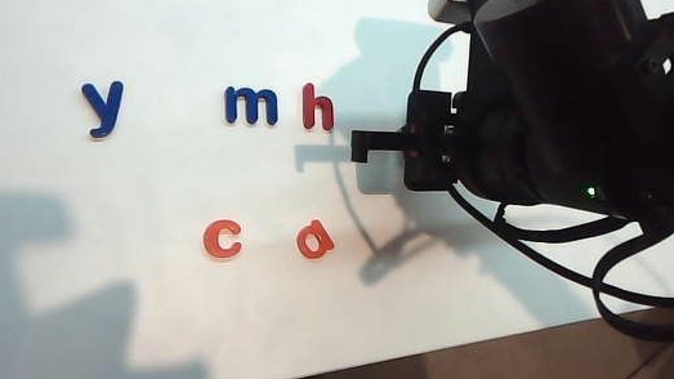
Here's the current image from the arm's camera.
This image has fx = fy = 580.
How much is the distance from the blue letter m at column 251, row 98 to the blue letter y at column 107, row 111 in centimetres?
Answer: Approx. 8.6 centimeters
